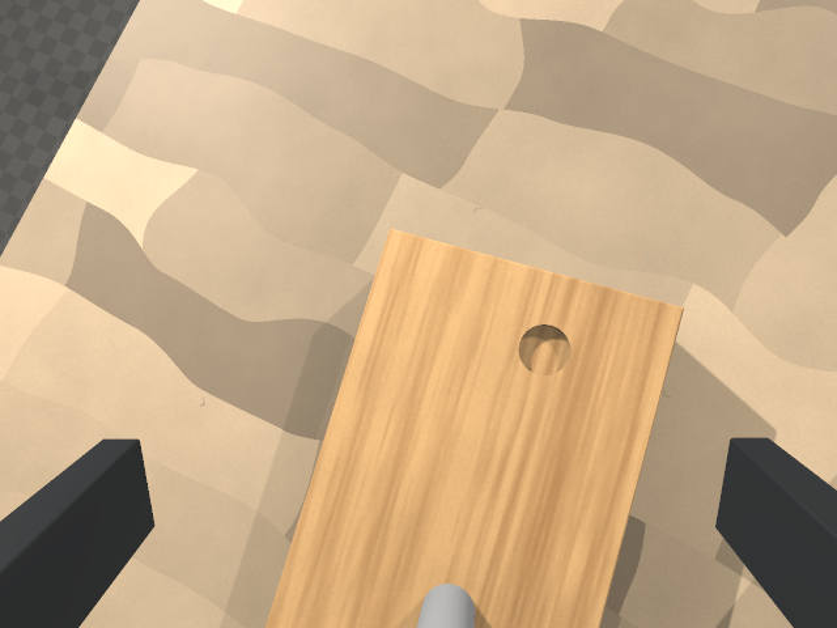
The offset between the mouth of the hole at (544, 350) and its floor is 0.3cm.
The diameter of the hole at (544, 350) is 1.4cm.
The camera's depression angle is 81 degrees.
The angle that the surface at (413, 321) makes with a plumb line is 90 degrees.
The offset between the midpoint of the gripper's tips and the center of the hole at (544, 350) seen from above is 3.7cm.
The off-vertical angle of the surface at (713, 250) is 90 degrees.
